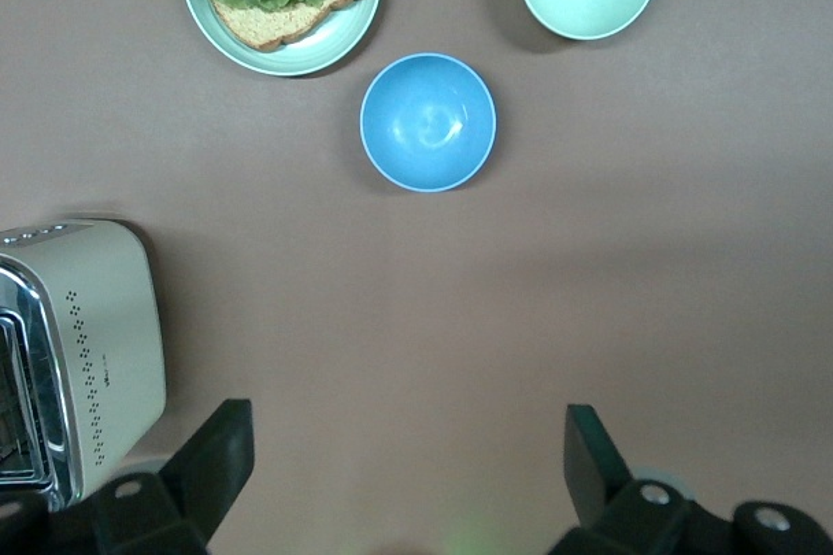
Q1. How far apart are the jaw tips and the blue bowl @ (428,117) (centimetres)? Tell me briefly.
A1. Roughly 44.8 cm.

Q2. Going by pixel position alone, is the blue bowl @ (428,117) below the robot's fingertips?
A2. No.

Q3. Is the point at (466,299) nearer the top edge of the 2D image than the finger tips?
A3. Yes.

